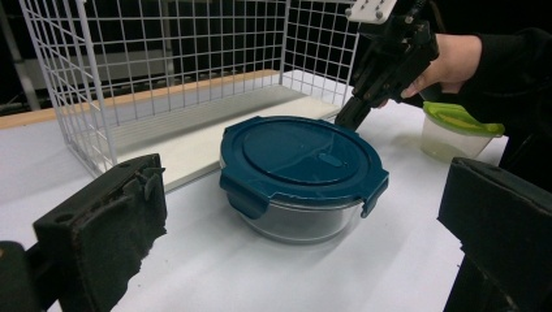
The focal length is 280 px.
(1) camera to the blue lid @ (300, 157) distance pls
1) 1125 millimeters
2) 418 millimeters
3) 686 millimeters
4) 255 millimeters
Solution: 4) 255 millimeters
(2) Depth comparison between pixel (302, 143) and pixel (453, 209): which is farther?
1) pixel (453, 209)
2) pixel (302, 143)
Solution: 2) pixel (302, 143)
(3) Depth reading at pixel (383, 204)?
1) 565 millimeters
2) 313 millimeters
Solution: 2) 313 millimeters
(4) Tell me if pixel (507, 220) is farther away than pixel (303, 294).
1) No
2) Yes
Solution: 1) No
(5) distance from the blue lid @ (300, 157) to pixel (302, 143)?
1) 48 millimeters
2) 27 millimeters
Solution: 2) 27 millimeters
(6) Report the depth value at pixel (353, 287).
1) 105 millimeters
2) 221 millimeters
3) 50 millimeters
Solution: 2) 221 millimeters
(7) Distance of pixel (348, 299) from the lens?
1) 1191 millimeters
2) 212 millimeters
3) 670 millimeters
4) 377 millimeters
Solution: 2) 212 millimeters
